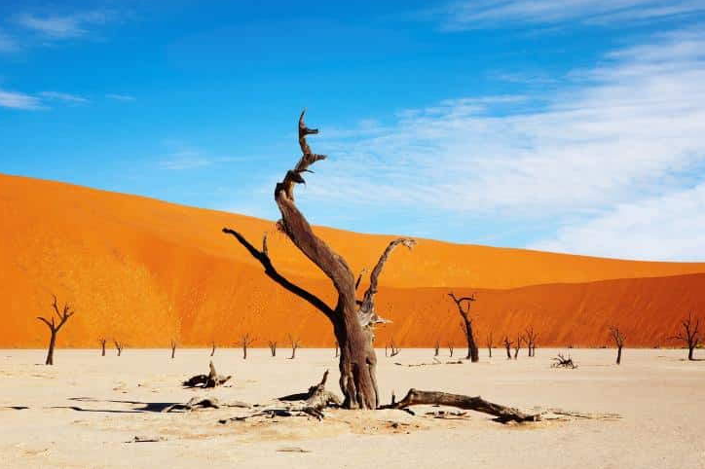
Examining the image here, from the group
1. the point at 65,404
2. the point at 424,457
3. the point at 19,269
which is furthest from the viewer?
the point at 19,269

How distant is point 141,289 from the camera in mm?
76945

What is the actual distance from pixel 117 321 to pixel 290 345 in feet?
52.7

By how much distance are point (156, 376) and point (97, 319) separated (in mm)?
42126

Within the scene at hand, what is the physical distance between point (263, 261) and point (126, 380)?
42.8 ft

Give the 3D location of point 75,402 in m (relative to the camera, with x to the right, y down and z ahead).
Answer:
(-6.53, 3.96, 18.78)

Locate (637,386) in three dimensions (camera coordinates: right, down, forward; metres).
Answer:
(8.39, 4.49, 23.43)

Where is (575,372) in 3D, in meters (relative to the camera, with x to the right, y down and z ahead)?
(8.88, 5.47, 31.59)

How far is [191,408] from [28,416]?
126 inches

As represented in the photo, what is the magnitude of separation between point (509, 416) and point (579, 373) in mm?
18022

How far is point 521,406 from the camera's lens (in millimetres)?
17521

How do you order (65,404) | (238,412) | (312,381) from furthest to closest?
(312,381)
(65,404)
(238,412)

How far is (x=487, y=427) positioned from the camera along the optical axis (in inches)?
538

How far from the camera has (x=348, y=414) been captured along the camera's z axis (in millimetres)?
14309

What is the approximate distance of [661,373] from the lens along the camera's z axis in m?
30.1

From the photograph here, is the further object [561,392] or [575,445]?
[561,392]

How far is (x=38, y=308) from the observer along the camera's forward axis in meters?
65.0

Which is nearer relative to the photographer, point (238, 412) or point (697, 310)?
point (238, 412)

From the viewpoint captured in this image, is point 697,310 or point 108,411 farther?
point 697,310

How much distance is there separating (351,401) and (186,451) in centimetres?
446

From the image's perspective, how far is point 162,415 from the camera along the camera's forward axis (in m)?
14.9

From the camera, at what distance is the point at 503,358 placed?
150 ft

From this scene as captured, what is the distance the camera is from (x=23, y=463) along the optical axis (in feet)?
33.4
